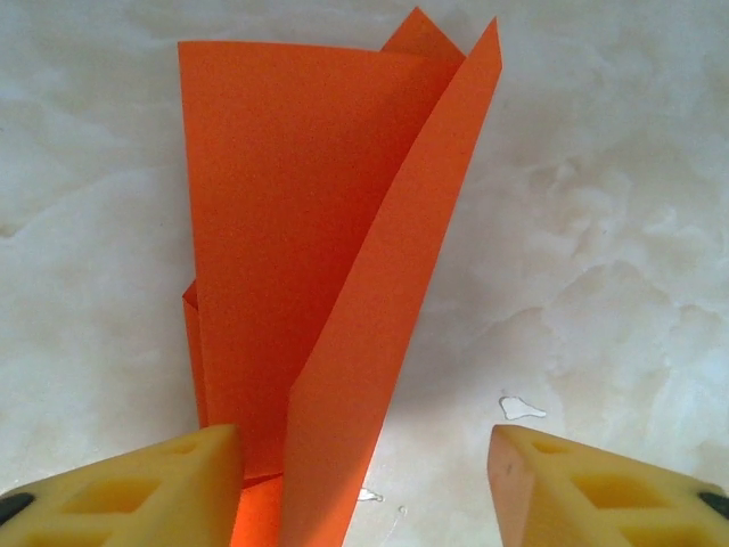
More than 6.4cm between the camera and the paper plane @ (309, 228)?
Yep.
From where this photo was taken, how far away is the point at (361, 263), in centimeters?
9.7cm.
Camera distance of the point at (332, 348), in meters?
0.094m.
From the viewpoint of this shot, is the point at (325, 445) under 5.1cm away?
Nope.
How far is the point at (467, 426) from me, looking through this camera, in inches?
5.1in.
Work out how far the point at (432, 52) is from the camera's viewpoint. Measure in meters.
0.115m.
